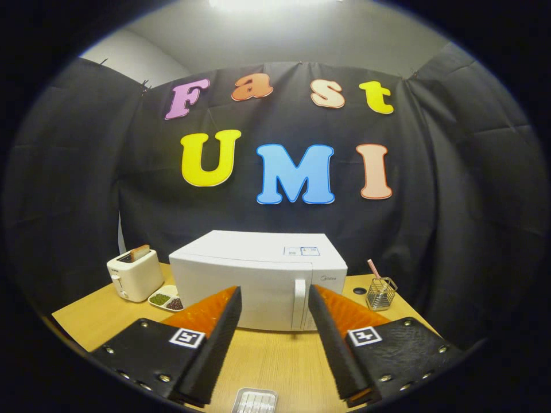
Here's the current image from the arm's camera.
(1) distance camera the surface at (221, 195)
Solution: The distance from the camera to the surface at (221, 195) is 852 mm.
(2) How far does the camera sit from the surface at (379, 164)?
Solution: The surface at (379, 164) sits 766 mm from the camera.
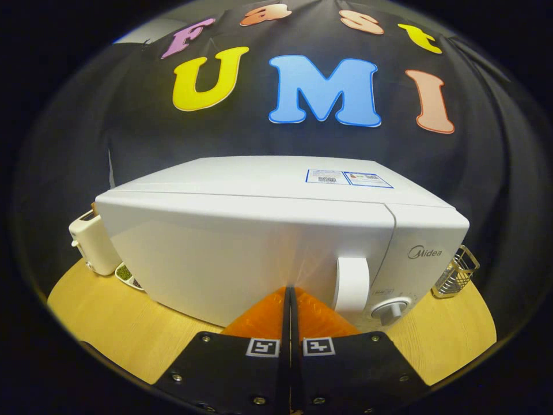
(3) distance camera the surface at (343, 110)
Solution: The distance from the camera to the surface at (343, 110) is 469 mm.
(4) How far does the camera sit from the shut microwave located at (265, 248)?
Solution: The shut microwave located at (265, 248) sits 120 mm from the camera.
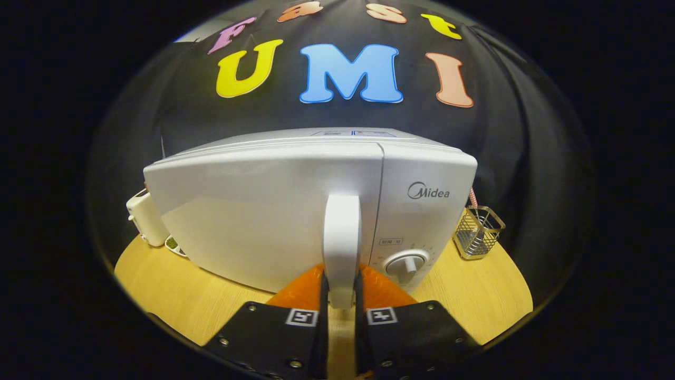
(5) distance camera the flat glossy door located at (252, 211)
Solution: The distance from the camera to the flat glossy door located at (252, 211) is 118 mm.
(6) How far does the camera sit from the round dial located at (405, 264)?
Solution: The round dial located at (405, 264) sits 127 mm from the camera.
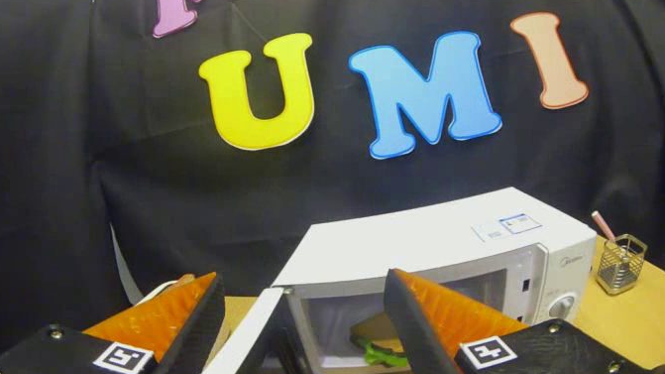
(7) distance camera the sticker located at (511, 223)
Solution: The distance from the camera to the sticker located at (511, 223) is 390 mm.
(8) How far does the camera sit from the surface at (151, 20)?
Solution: The surface at (151, 20) sits 831 mm from the camera.
